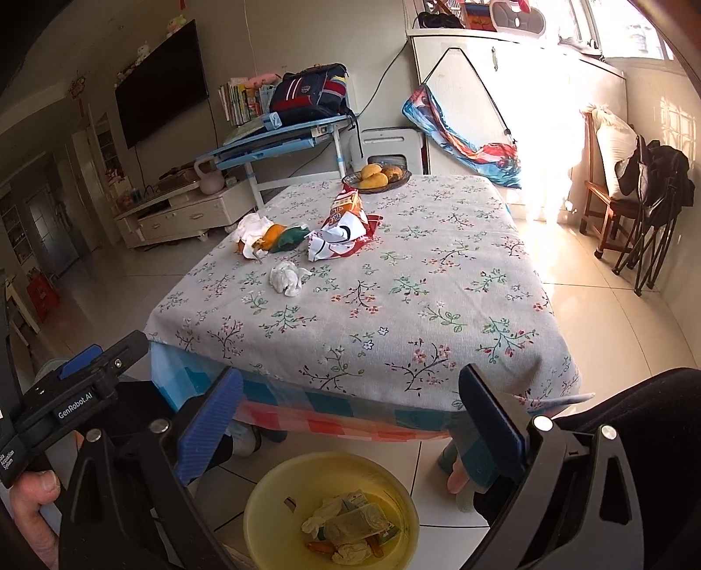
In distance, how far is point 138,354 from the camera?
0.14 meters

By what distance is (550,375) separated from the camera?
6.48 inches

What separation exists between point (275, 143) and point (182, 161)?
125.5 centimetres

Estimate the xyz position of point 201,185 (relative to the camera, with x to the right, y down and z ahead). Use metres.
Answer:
(-0.931, -0.678, 1.398)

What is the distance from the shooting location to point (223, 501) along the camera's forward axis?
43.2 cm

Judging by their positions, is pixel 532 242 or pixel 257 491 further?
pixel 532 242

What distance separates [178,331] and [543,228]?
60.47 inches

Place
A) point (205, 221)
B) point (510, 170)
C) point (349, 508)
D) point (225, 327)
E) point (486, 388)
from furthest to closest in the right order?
point (205, 221) > point (510, 170) > point (349, 508) > point (225, 327) > point (486, 388)

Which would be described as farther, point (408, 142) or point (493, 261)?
point (408, 142)

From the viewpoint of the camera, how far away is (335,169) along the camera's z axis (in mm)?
1462

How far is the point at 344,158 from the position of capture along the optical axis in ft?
4.26

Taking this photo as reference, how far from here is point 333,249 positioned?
313 mm

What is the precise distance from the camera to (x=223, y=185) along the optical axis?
148.2cm

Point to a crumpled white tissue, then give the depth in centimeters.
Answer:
(287, 277), 29.0 centimeters

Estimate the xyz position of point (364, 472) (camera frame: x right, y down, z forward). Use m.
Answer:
(0.019, 0.248, 0.317)

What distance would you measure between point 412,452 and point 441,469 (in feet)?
0.26

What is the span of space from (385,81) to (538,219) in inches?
43.64

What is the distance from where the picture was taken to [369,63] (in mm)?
1049

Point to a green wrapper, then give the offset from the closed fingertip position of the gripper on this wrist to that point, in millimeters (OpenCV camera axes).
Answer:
[290,237], offset (-82, -113, 226)

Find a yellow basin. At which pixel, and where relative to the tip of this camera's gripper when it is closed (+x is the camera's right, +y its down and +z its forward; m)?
(280, 495), offset (-0.103, 0.255, 0.172)
